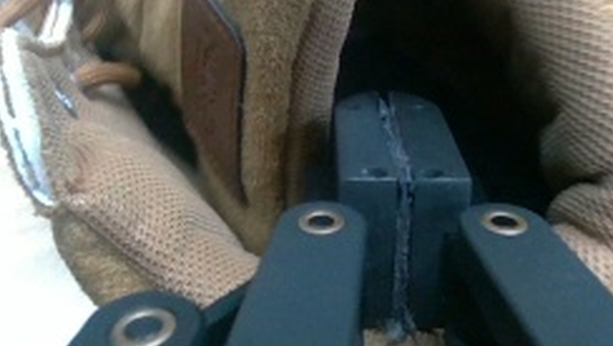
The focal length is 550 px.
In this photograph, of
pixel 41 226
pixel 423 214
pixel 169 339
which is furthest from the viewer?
pixel 41 226

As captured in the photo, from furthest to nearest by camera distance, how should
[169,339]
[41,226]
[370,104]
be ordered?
[41,226], [370,104], [169,339]

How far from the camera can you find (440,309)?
3.52 inches

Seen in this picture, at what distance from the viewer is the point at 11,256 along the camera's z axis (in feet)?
0.674

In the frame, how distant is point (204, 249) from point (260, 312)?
40mm

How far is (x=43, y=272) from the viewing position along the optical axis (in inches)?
8.01

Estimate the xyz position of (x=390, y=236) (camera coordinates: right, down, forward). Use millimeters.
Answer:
(14, 10, 87)

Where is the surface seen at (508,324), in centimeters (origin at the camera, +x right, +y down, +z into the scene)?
(2.4, 1.8, 6.2)

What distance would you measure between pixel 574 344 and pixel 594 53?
0.167ft

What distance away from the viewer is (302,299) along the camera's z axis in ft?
0.207

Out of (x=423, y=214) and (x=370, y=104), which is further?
(x=370, y=104)

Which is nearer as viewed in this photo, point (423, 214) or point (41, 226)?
point (423, 214)

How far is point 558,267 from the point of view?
0.218ft

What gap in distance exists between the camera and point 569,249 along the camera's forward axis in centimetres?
6.9

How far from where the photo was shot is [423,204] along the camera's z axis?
85 mm

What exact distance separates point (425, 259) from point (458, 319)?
0.41 inches

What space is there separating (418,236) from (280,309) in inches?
1.29

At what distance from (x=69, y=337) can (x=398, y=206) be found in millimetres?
153

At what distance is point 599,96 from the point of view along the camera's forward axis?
0.094 metres

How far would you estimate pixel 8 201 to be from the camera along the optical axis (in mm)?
215

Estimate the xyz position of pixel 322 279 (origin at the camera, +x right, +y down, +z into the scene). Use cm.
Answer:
(0.2, 1.3, 6.6)
